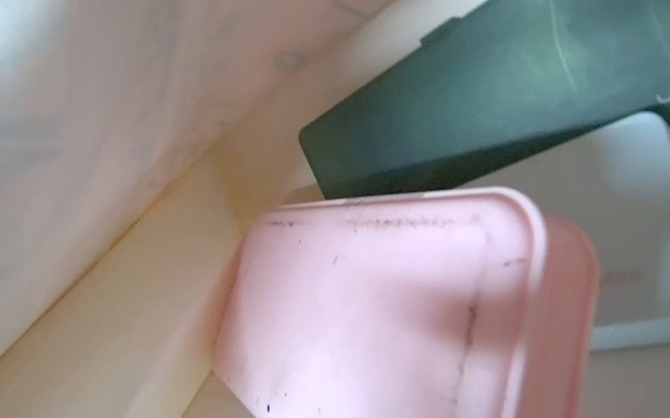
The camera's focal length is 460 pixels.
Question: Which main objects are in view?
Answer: A pink case-like object, a dark green object and a white object

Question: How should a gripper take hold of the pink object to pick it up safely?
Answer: Gently, by its opposite sides

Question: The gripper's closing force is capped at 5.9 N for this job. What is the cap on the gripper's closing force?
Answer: The closing force is capped at 5.9 N.

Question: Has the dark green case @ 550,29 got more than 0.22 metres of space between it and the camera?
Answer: No

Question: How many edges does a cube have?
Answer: Twelve edges

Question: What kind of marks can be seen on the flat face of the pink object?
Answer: It has dark scuffs and small smudges, mostly near its edges.

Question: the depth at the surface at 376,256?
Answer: 0.15 metres

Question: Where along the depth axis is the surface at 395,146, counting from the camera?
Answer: 0.22 metres

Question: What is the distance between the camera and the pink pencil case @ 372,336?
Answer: 0.14 metres

